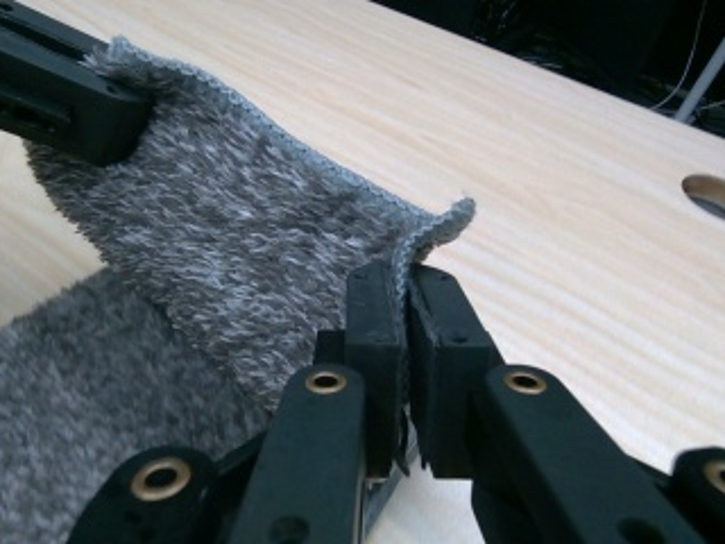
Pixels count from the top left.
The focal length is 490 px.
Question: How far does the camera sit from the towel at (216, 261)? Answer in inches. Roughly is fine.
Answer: About 5 in

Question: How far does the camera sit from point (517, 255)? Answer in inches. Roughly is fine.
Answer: About 10 in

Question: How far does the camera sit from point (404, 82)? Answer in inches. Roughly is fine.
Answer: About 14 in

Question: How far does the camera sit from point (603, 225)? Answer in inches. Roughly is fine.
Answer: About 11 in

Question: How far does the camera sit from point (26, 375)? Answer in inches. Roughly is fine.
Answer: About 7 in

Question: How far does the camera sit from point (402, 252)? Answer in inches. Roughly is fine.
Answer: About 4 in

